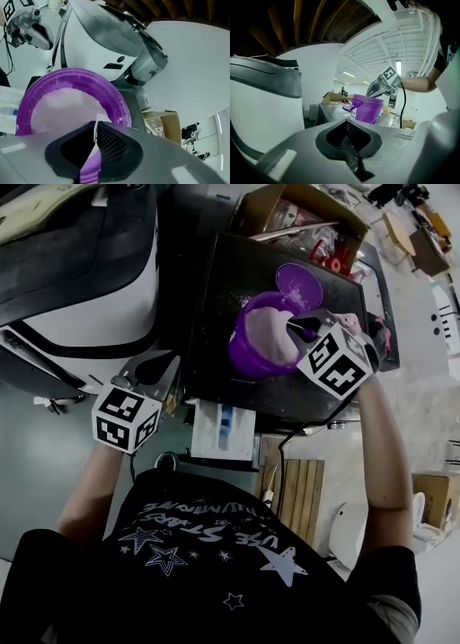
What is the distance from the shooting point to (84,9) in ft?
0.800

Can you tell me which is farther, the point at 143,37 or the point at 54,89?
the point at 143,37

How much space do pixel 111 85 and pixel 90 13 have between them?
0.357m

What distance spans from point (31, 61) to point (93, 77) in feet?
5.030

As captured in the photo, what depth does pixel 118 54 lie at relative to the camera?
39.5 cm

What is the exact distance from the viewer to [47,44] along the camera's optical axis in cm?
13.8

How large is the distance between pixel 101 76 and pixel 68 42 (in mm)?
378

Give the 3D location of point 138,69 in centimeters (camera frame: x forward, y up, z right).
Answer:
(88.0, 24.4, 26.4)

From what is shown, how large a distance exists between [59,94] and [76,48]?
31.5 cm

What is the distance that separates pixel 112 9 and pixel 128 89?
0.464m

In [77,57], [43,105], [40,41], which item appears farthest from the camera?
[77,57]

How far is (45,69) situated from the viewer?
0.933m

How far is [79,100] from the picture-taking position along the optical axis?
0.148 metres

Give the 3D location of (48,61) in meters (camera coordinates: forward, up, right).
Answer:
(1.006, 0.503, -1.121)

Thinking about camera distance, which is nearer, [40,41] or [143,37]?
[40,41]

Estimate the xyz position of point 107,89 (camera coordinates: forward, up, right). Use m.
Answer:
(0.157, 0.005, -0.014)

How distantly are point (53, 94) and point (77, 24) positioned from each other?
0.346 metres

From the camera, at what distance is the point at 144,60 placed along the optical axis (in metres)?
0.800

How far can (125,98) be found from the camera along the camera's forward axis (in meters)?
0.427

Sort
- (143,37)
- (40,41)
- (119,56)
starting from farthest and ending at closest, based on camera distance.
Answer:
1. (143,37)
2. (119,56)
3. (40,41)

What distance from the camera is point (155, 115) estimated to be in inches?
27.56

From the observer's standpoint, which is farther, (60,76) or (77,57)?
(77,57)

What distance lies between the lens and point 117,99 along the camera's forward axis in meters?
0.159
